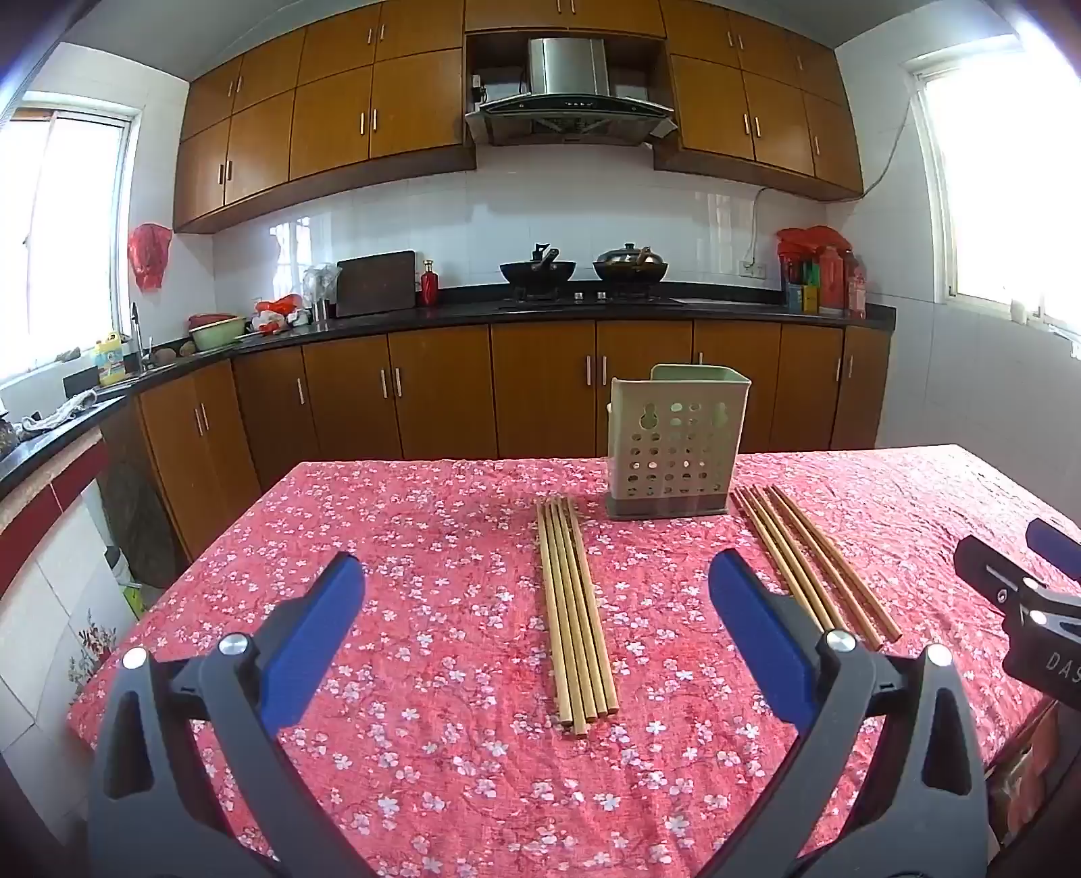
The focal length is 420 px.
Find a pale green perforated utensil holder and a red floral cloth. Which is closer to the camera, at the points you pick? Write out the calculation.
Pale green perforated utensil holder: at (677, 442), depth ≈ 37.1 cm
Red floral cloth: at (419, 675), depth ≈ 23.0 cm
Comparison: 23.0 < 37.1
Closer to the camera: red floral cloth
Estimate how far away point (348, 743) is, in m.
0.174
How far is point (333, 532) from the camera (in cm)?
38.4
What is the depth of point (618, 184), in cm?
172.7
